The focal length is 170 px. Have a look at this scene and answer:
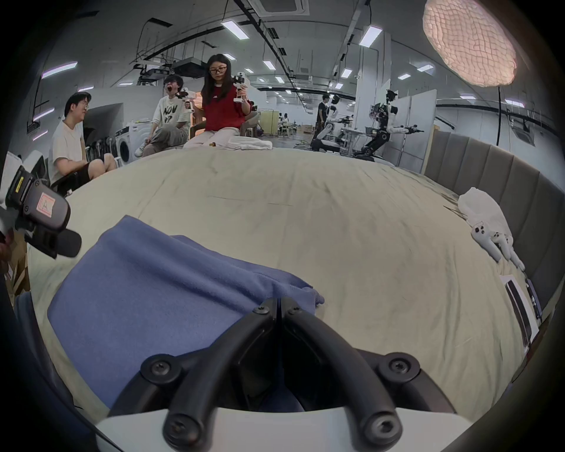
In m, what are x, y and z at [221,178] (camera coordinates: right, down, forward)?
(-0.152, -0.118, 0.384)

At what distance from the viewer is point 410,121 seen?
81.85 inches

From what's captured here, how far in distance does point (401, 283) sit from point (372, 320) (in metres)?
0.069

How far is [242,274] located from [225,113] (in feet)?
4.501

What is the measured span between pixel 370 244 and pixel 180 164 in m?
0.628

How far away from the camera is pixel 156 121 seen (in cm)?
119.6

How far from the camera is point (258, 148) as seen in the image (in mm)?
809

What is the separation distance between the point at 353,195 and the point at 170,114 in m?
1.867

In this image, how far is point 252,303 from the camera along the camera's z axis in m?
0.122

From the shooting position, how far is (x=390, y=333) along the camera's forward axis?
0.355ft

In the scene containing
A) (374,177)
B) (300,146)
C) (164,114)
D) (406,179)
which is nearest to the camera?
(374,177)

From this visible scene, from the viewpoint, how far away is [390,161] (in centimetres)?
309.5

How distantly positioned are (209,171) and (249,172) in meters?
0.122

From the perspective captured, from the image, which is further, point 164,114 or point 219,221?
point 164,114

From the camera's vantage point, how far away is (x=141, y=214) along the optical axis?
0.749 feet

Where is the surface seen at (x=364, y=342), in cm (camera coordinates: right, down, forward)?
(6.7, 9.5, 10.5)

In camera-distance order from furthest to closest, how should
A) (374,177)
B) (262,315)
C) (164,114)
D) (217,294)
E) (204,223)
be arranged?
(164,114)
(374,177)
(204,223)
(217,294)
(262,315)

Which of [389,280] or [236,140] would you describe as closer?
[389,280]

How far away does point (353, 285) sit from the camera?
15.5 cm

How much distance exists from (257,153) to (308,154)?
0.827 feet

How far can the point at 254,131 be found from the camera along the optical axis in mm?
1448

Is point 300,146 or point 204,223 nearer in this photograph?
point 204,223

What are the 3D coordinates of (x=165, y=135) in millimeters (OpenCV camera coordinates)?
(-1066, -830, 1132)
